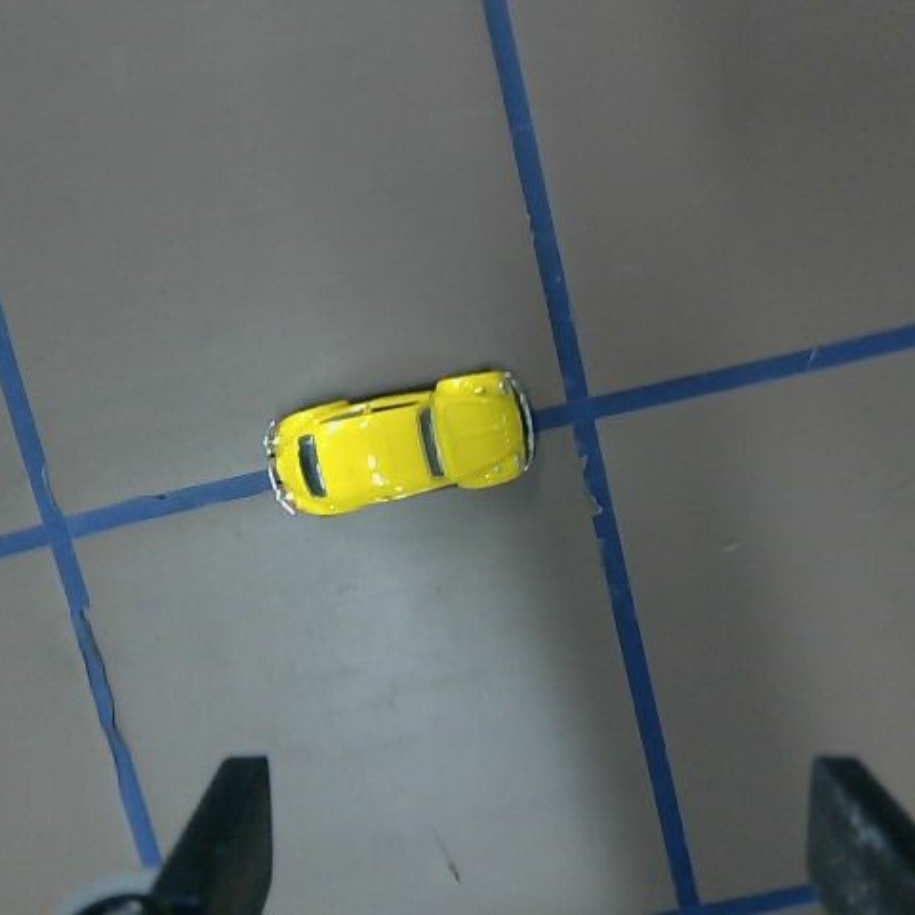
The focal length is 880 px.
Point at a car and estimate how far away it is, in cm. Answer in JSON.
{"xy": [342, 456], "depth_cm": 33.9}
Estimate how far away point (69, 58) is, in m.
0.335
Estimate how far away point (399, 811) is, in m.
0.364
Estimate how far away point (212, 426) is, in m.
0.349
